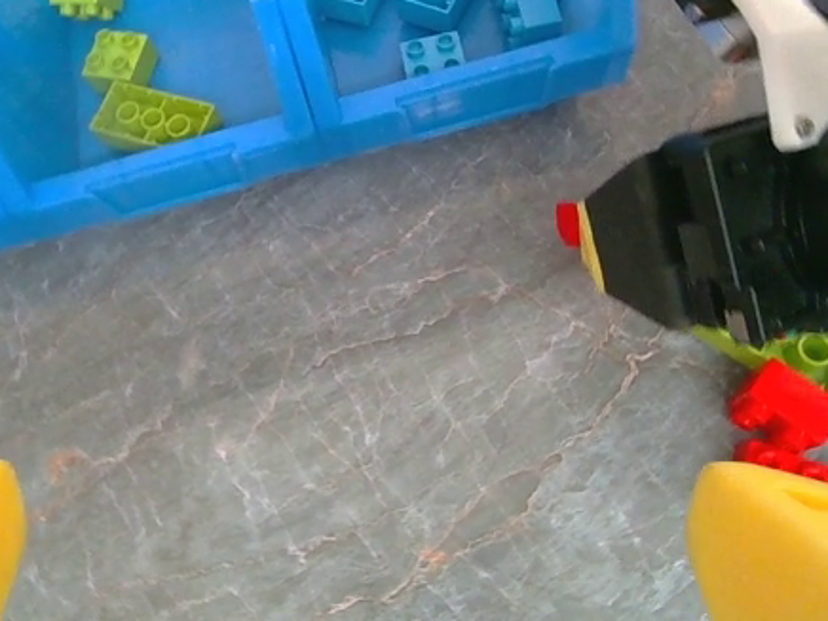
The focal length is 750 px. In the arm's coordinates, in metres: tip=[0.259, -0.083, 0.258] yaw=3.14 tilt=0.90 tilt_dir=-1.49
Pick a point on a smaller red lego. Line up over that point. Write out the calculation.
Smaller red lego: at (781, 403)
Where the gripper would land: (429, 548)
Error right in the image ~ 0.142 m
Error up in the image ~ 0.049 m
Image right, in the arm's axes = (cos(yaw), sin(yaw)) = (cos(3.14), sin(3.14)) = (-1.000, 0.002)
Image up, in the arm's axes = (-sin(yaw), cos(yaw)) = (-0.002, -1.000)
Move = error right * image right + error up * image up = 0.142 * (-1.000, 0.002) + 0.049 * (-0.002, -1.000) = (-0.142, -0.049) m
New position = tip + move = (0.259, -0.083) + (-0.142, -0.049) = (0.117, -0.132) m
Length of the move = sqrt((-0.142)**2 + (-0.049)**2) = 0.150 m
Lined up before the move (within 0.02 m)? 0.150 >= 0.02, so no
